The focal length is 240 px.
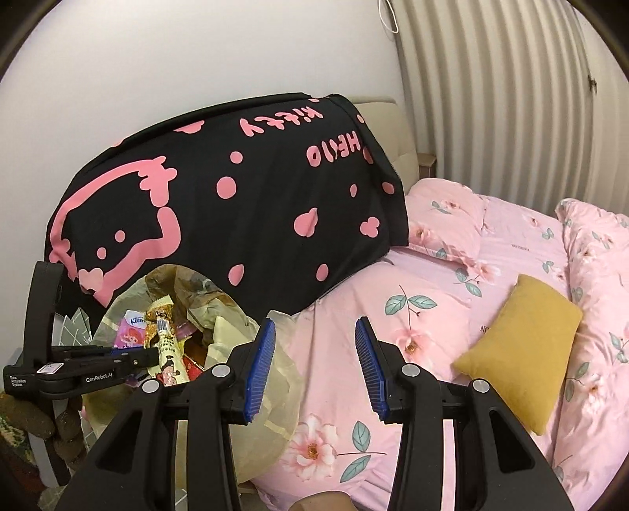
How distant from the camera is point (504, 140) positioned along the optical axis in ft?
3.48

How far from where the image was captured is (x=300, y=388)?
0.27 metres

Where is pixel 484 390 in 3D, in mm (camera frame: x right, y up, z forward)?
(58, -43, 60)

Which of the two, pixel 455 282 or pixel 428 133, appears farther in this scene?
pixel 428 133

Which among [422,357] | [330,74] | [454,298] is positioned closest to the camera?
[422,357]

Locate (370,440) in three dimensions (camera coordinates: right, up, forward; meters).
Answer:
(0.091, -0.289, 0.315)

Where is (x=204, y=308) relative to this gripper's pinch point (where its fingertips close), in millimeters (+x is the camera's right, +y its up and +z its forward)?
(-103, -4, 76)

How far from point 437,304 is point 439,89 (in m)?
1.49

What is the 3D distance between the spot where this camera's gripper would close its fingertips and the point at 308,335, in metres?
0.41

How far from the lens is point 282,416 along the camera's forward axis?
21.5cm

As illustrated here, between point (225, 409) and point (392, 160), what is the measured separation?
1.13 meters

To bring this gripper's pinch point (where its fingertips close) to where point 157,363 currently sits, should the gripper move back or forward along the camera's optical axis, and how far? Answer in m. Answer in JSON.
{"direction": "forward", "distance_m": 0.060}

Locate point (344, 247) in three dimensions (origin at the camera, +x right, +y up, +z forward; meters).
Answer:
(0.089, 0.049, 0.715)

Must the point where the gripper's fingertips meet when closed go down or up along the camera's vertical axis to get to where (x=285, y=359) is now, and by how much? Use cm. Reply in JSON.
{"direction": "down", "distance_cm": 8.4}

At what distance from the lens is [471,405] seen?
5.7 centimetres

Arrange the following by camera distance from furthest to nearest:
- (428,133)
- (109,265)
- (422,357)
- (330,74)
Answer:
(428,133) > (330,74) > (422,357) > (109,265)

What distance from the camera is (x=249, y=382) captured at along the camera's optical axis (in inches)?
3.05

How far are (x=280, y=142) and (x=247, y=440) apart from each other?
548mm

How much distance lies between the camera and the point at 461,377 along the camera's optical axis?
1.332ft

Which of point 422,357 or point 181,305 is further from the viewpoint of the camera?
point 422,357

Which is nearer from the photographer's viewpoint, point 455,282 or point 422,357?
point 422,357

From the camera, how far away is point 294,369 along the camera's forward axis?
11.40 inches

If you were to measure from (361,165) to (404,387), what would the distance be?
76.9 cm

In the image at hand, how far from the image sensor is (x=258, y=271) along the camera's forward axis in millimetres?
496

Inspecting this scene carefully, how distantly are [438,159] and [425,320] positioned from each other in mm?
1447

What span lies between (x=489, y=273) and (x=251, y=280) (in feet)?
2.43

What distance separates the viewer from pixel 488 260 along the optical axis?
715 millimetres
